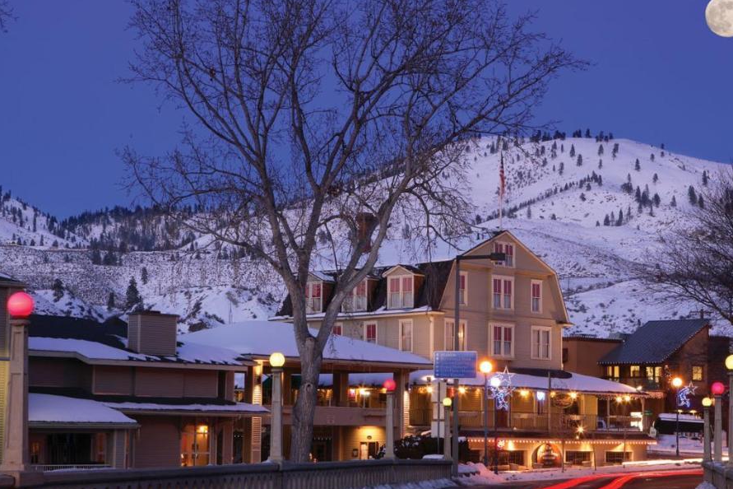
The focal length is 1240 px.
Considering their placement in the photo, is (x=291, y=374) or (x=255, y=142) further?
(x=291, y=374)

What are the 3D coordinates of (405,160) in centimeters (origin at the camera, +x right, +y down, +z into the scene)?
(107, -234, 3430)

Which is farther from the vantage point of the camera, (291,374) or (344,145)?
(291,374)

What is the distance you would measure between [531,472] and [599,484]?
14.6 meters

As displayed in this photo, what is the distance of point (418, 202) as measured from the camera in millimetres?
36407

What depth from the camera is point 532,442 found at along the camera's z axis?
77.2 meters

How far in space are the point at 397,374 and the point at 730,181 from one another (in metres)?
25.5

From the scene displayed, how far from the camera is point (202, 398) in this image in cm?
5782

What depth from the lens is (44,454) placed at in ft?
167

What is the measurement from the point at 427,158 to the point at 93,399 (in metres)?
24.9

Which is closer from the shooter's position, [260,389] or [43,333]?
[43,333]

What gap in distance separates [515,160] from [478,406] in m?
46.6

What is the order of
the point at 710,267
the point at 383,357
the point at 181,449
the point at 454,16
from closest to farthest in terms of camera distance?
the point at 454,16 → the point at 710,267 → the point at 181,449 → the point at 383,357

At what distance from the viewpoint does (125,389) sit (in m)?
54.8

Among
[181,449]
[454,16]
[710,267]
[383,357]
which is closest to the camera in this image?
[454,16]

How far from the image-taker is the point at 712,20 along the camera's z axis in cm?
4593

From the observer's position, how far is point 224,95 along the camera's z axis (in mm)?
34212

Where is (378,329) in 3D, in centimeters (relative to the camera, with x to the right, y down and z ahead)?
(80, 551, 7988)

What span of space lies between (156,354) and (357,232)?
82.7 ft

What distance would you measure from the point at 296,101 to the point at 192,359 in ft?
82.9

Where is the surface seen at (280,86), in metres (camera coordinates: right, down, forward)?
(-2.37, -4.33, 34.04)

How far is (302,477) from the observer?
2938cm

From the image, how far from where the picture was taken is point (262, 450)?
67387 mm
